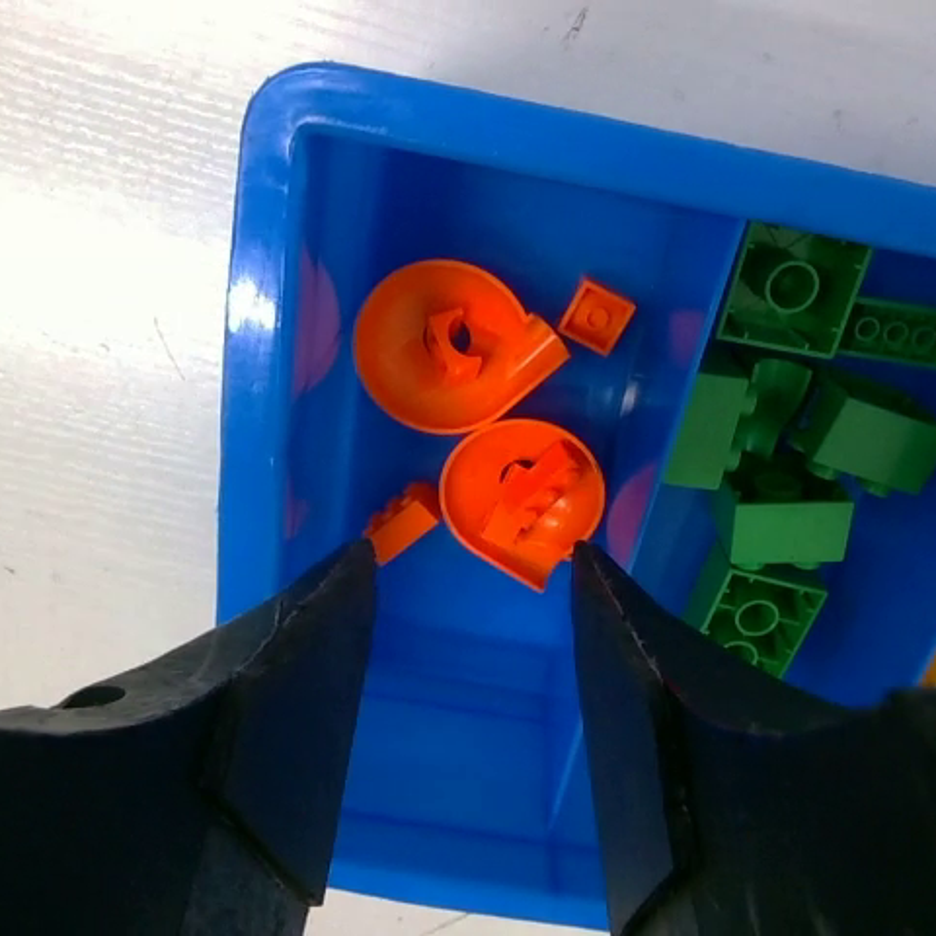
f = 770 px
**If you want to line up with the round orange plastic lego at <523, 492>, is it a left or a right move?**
right

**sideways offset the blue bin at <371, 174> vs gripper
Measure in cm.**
left by 2.8

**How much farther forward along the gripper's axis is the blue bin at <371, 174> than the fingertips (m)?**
0.102

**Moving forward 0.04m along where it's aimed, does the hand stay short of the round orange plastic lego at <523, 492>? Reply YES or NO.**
YES.

